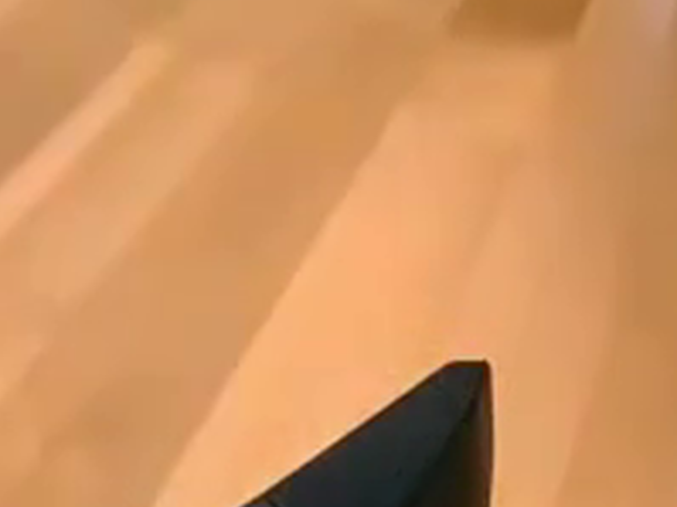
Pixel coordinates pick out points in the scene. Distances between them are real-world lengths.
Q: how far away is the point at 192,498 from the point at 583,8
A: 25.8 cm.
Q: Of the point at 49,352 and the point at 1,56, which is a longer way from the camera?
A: The point at 1,56.
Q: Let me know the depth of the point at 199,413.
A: 29.7 cm.
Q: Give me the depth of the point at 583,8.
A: 43.5 cm.
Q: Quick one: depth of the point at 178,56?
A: 40.1 cm.
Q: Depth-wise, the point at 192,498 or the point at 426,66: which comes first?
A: The point at 192,498.
